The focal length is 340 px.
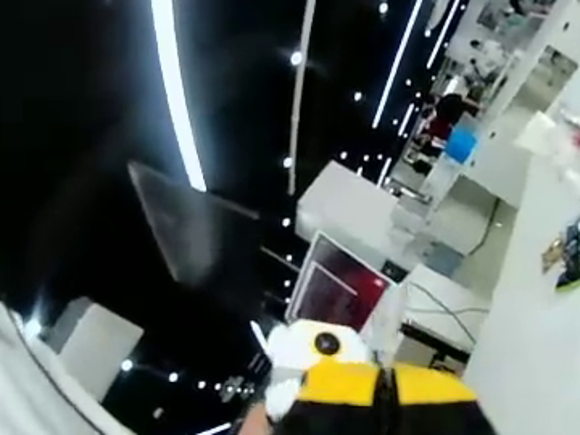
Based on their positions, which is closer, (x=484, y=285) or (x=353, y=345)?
(x=353, y=345)

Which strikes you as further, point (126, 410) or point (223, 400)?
point (223, 400)

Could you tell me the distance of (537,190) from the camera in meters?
0.663

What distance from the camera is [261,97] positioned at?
3305mm

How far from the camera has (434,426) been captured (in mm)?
68

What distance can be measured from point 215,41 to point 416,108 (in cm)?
426.1

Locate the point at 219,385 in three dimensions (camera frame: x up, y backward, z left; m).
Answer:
(-2.870, -5.308, 1.380)

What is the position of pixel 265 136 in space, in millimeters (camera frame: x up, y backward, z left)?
(915, -3775, 307)

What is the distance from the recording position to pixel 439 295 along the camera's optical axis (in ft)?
6.564

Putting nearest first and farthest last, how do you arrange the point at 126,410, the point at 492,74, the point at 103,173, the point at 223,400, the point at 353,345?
the point at 353,345
the point at 103,173
the point at 126,410
the point at 492,74
the point at 223,400

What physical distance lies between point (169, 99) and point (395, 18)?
3651mm

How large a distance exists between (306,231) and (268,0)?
3628 mm

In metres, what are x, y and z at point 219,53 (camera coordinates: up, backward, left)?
(1.328, -2.548, 0.653)

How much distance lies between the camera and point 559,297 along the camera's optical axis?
13.96 inches

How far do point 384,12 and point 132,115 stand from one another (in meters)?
3.413

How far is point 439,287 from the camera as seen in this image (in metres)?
2.029

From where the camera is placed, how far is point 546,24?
6.143 feet

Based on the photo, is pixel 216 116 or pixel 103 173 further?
pixel 216 116

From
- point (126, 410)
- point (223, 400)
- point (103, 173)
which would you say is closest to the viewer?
point (103, 173)

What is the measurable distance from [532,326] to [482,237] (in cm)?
347.9

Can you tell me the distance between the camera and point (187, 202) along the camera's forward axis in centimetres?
74.6

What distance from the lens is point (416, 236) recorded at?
4.340m

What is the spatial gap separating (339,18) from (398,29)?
1.537 metres
